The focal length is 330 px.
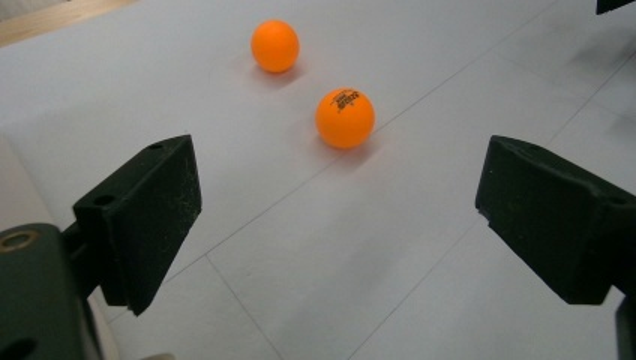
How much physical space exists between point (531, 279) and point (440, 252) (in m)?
0.050

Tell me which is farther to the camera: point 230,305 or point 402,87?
point 402,87

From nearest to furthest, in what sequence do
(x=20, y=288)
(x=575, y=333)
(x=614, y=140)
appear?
(x=20, y=288) < (x=575, y=333) < (x=614, y=140)

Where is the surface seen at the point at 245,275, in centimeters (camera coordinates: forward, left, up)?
(17.8, 3.9, -5.3)

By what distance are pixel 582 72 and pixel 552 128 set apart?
91mm

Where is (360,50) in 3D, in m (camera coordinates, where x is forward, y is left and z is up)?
(0.302, -0.041, 0.121)

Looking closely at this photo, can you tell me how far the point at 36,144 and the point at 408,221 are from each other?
26.4 centimetres

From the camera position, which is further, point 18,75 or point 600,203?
point 18,75

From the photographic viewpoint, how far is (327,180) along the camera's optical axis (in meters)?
0.215

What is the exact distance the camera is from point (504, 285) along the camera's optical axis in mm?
176

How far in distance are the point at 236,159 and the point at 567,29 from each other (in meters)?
0.360

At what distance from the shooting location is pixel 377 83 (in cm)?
27.5

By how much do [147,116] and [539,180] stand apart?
0.840ft

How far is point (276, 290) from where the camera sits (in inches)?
6.83

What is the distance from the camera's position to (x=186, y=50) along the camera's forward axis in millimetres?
299

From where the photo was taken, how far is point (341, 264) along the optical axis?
0.598ft

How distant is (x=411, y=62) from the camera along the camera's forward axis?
0.959 feet

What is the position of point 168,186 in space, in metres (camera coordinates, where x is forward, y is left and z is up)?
(0.080, 0.037, -0.002)

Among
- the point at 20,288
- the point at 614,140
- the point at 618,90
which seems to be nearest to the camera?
the point at 20,288

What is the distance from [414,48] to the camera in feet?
1.001

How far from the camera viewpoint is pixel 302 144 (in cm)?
23.3

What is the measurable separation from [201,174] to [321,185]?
0.081 metres

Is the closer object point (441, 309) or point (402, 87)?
point (441, 309)
